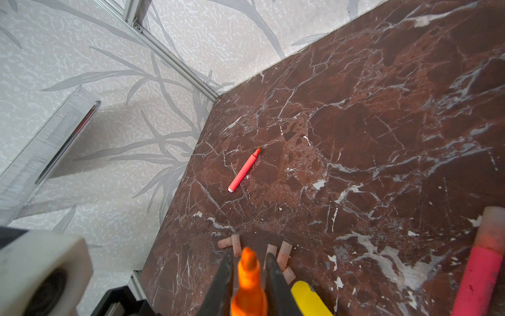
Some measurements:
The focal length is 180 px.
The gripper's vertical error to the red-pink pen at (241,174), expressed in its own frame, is 13.3 cm down.
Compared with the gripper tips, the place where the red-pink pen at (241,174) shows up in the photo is higher.
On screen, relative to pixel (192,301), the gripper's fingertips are higher.
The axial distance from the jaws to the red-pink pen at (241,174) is 29.9 cm.
